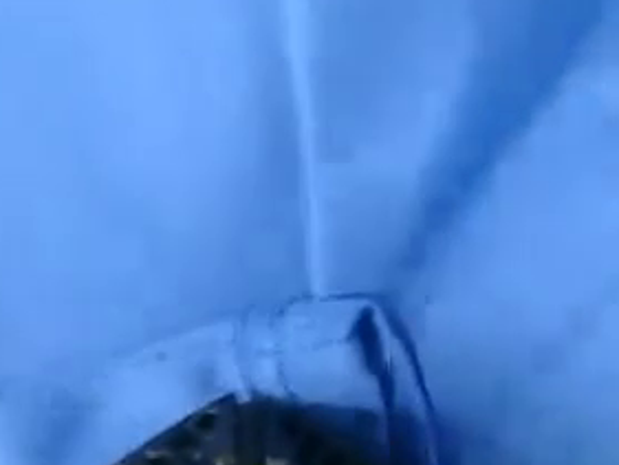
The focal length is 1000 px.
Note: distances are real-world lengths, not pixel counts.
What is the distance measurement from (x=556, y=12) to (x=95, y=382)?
0.270 ft

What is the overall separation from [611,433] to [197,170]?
6.7cm

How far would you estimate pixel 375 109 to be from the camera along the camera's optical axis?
125 millimetres

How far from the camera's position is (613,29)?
11.5 cm

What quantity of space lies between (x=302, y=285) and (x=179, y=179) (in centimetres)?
2.2

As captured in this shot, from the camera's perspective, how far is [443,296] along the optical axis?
133 millimetres

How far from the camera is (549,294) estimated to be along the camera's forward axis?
0.425ft

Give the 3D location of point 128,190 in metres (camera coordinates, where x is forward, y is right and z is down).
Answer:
(0.135, -0.024, -0.006)

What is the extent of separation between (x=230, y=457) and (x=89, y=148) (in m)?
0.045

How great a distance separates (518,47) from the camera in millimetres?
119

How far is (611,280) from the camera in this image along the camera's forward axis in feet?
0.418

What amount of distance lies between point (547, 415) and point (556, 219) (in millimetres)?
29

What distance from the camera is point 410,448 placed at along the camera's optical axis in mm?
138

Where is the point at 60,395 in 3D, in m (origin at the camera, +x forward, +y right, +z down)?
(0.148, -0.037, 0.024)

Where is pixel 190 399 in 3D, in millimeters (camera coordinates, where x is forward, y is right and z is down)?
(142, -17, 24)

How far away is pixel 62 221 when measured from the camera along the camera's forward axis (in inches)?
5.42

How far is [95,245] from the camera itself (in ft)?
0.455
